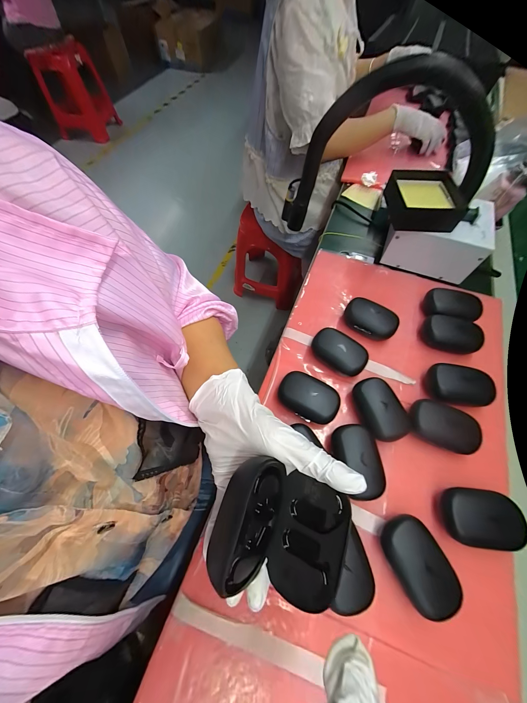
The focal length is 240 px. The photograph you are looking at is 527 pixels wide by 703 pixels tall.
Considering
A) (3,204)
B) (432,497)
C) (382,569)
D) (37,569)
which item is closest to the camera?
(3,204)

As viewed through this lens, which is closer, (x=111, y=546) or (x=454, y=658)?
(x=111, y=546)

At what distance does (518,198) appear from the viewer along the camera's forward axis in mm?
451

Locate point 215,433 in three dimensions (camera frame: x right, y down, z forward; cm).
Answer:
(-4.1, 7.0, 20.9)

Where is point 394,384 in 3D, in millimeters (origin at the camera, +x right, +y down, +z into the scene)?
(203, 52, 377)

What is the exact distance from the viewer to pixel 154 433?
0.666ft

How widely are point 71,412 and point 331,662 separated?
8.30 inches

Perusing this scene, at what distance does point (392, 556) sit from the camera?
26.2cm

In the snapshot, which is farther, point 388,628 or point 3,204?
point 388,628

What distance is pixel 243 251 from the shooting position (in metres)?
1.198

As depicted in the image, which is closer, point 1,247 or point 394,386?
point 1,247

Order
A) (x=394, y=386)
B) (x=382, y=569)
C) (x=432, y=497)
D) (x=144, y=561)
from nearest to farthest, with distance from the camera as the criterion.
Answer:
(x=144, y=561)
(x=382, y=569)
(x=432, y=497)
(x=394, y=386)

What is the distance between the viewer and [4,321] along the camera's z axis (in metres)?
0.110

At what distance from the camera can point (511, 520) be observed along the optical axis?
0.267 m

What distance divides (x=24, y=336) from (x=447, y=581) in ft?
1.314

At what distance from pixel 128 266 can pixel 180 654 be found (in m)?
0.376

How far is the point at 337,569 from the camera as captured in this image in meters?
0.174

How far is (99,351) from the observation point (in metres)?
0.132

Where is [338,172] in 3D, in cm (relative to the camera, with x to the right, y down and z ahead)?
(26.7, -63.7, 86.7)

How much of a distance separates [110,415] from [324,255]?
1.568 feet

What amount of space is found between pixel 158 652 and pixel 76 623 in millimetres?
146

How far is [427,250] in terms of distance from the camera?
0.439 metres

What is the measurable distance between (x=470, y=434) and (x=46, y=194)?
46.4cm
